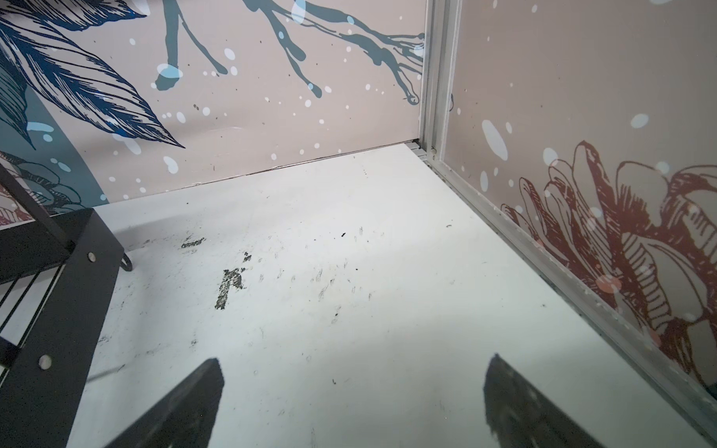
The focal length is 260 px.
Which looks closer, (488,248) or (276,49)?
(488,248)

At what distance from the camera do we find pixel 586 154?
10.05 inches

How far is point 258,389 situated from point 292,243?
0.143 meters

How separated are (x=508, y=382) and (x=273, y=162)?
0.463 m

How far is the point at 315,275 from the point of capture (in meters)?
0.264

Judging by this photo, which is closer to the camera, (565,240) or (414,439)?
(414,439)

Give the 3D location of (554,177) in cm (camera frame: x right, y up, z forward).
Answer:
(21.4, 4.8, 29.4)

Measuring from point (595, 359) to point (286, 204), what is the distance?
334mm

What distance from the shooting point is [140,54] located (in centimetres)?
35.1

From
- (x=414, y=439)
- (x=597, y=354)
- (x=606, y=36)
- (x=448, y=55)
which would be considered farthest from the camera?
(x=448, y=55)

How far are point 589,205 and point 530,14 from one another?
193mm

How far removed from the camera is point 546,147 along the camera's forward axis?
293mm

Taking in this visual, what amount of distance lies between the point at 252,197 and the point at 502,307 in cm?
33.0

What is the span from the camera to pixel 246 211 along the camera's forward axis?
35.4cm

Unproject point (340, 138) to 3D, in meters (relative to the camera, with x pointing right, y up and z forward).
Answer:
(-0.033, 0.147, 0.482)

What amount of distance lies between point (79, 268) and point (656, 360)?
0.476 metres

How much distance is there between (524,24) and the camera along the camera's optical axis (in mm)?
282

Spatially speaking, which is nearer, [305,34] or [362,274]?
[362,274]

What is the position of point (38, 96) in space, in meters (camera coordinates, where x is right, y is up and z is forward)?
(-0.431, 0.162, 0.345)

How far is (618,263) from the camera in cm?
25.0

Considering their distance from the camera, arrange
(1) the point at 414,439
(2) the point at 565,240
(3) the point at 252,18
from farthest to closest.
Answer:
(3) the point at 252,18, (2) the point at 565,240, (1) the point at 414,439

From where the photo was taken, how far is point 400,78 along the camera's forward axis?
450 mm

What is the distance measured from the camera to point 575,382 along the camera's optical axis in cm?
18.2
